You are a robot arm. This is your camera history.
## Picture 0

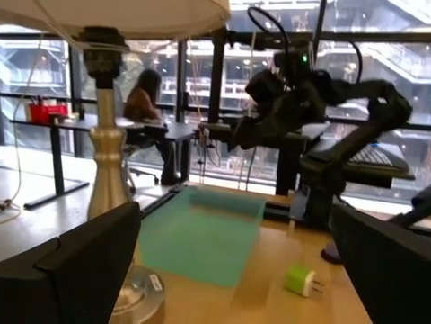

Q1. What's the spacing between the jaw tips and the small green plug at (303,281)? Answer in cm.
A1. 38.9 cm

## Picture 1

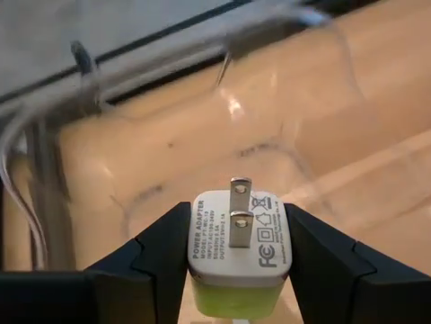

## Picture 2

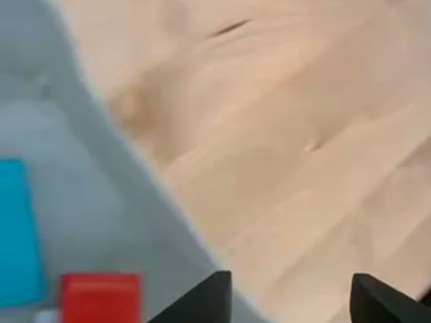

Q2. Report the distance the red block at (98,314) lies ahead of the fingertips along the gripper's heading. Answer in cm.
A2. 6.3 cm

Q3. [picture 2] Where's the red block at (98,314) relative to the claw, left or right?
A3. left

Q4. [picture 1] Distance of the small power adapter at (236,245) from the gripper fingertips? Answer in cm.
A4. 2.4 cm

